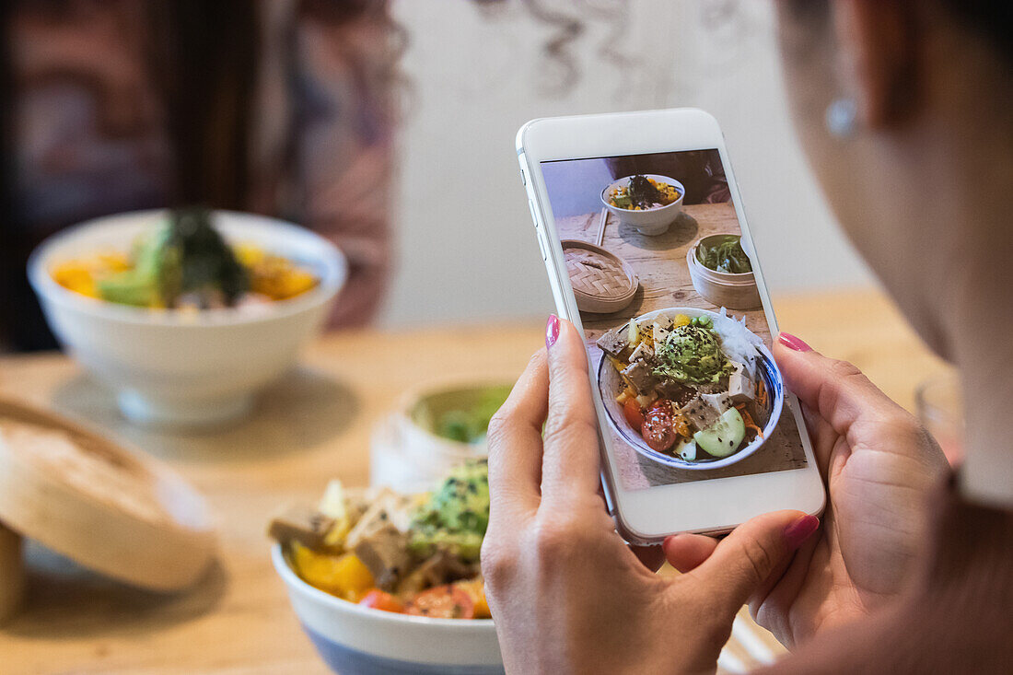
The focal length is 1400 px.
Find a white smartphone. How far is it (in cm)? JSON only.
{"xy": [669, 321], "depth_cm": 47.2}
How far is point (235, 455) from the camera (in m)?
0.751
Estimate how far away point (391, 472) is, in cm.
65.2
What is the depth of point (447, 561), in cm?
54.8
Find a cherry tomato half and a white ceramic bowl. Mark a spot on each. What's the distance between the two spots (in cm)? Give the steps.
Cherry tomato half: at (443, 603), depth ≈ 52.5 cm
White ceramic bowl: at (186, 342), depth ≈ 73.2 cm
Difference across the image ≈ 17.3 cm
Depth difference = 73.2 - 52.5 = 20.7 cm
Straight-line distance = sqrt(difference across the image^2 + depth difference^2) = sqrt(17.3^2 + 20.7^2) = 27.0 cm
